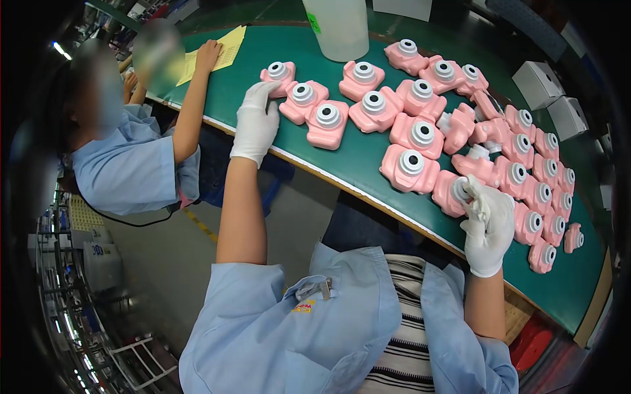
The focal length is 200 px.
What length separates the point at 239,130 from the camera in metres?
0.295

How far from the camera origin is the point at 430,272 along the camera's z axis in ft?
0.954

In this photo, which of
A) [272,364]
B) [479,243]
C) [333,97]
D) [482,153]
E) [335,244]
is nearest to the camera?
[272,364]

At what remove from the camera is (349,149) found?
0.303m

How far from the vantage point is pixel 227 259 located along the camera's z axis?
0.303 m

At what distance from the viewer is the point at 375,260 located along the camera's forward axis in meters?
0.312

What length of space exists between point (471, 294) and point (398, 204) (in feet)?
0.666

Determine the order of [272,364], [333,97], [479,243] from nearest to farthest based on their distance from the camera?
1. [272,364]
2. [479,243]
3. [333,97]

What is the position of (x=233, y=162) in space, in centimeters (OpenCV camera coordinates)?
(-13.8, -7.1, 29.9)

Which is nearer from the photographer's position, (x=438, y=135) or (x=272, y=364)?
(x=272, y=364)

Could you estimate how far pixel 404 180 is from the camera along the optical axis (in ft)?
0.820

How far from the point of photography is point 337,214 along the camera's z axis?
511 millimetres

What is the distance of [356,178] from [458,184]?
152 mm

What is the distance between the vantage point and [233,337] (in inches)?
5.78

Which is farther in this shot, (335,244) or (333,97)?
(335,244)

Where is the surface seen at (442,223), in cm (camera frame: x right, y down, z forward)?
(18.6, 2.5, 26.4)

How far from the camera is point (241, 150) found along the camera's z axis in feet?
0.962

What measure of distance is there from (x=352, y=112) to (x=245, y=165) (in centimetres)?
18.5

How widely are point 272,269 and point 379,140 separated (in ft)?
0.854

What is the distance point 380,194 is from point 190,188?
58.1 cm

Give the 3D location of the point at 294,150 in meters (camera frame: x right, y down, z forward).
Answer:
(-0.042, -0.094, 0.327)

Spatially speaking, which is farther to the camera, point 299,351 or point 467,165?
point 467,165

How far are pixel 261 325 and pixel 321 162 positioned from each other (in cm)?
24.5
